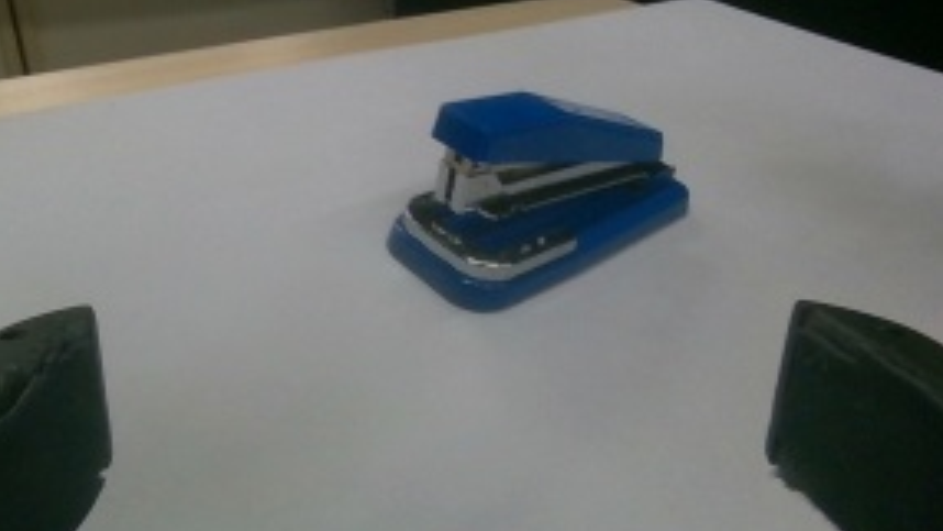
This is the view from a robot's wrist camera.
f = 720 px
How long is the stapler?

4 in.

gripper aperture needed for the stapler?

3 in.

